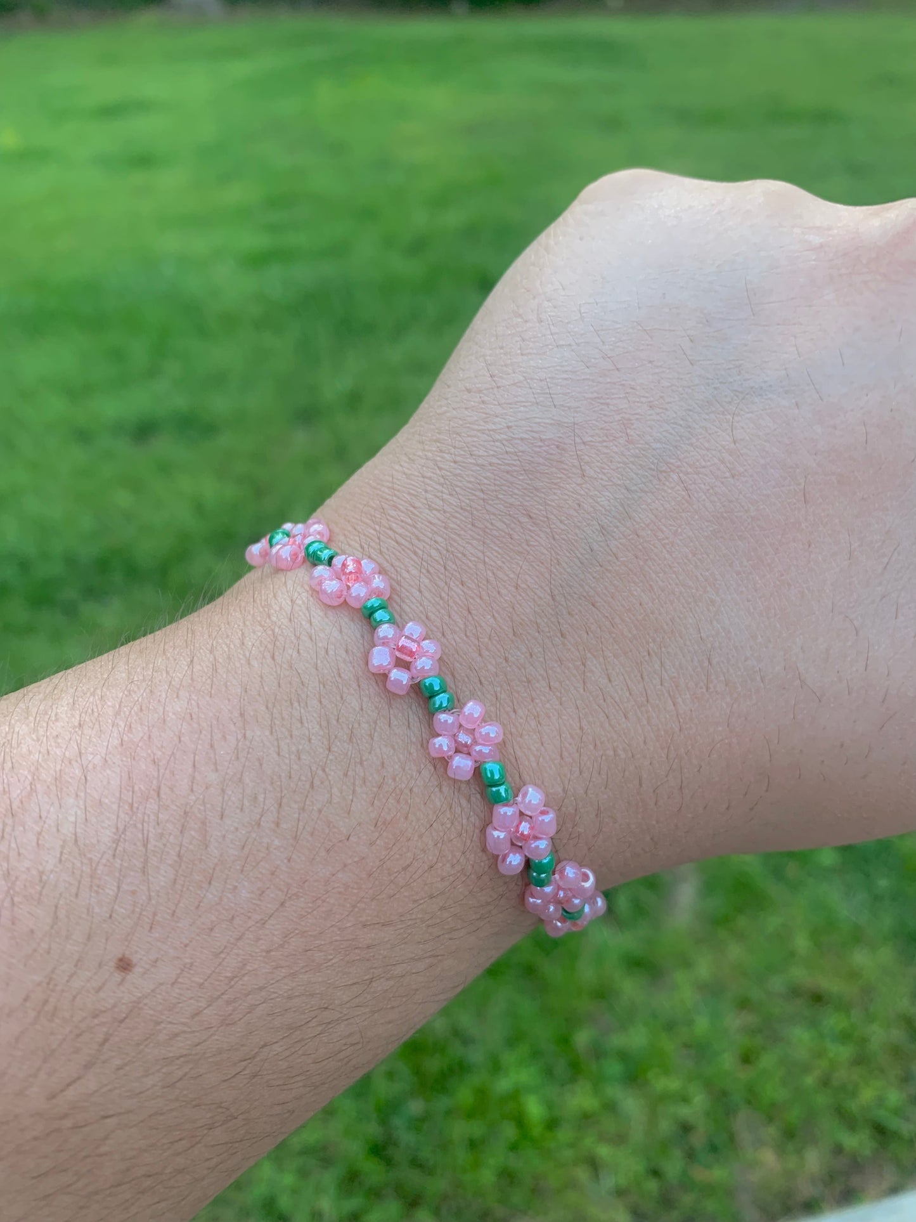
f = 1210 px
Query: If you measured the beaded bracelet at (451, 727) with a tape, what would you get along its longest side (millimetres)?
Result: 57
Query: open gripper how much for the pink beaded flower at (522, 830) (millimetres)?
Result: 10
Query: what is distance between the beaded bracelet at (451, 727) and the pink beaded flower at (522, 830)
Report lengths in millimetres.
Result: 14
